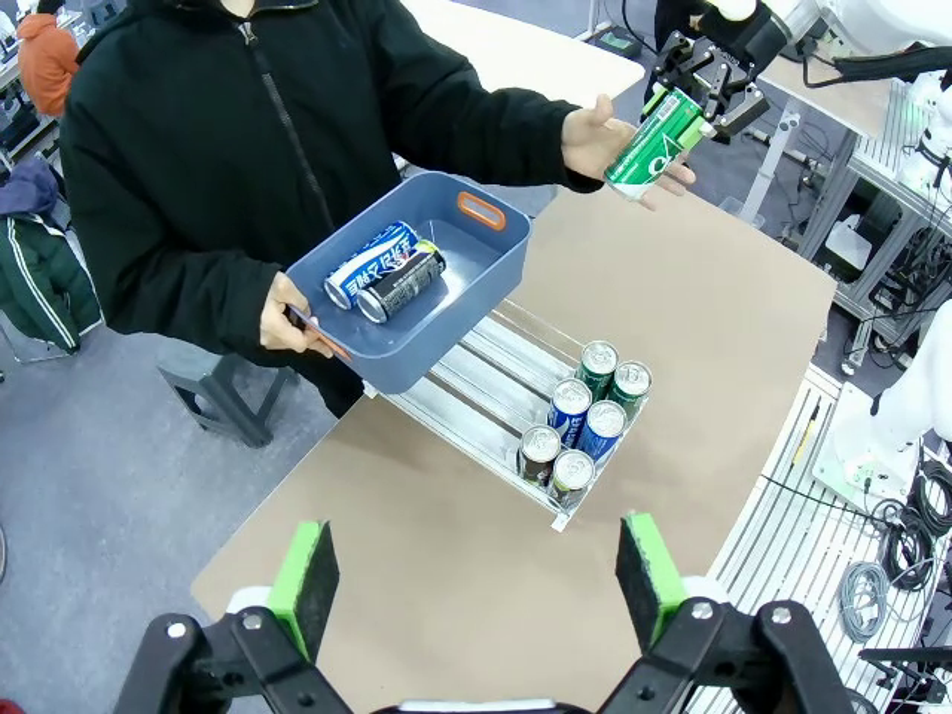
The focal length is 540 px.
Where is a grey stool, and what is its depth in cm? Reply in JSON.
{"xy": [197, 372], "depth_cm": 143.1}
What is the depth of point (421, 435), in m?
0.816
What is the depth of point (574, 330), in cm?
89.7
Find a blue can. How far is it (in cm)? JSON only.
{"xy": [570, 397], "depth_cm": 68.4}
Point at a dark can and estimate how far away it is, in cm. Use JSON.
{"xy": [540, 446], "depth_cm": 67.1}
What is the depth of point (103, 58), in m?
0.444
